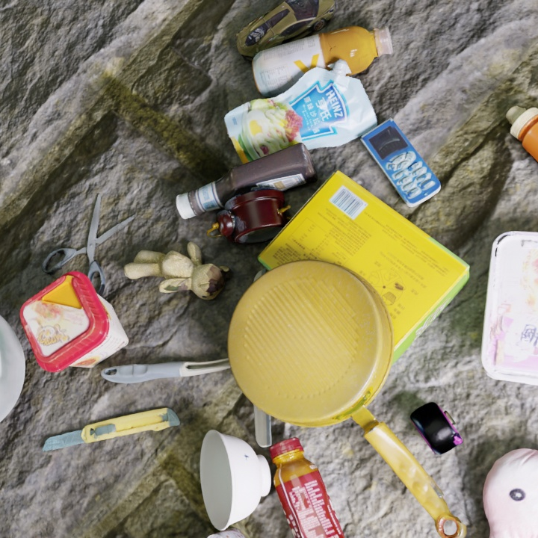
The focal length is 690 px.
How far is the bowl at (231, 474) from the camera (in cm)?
84.5
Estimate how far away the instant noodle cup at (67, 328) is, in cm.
96.4
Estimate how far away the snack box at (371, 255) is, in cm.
86.1
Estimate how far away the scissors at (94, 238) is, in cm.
106.2
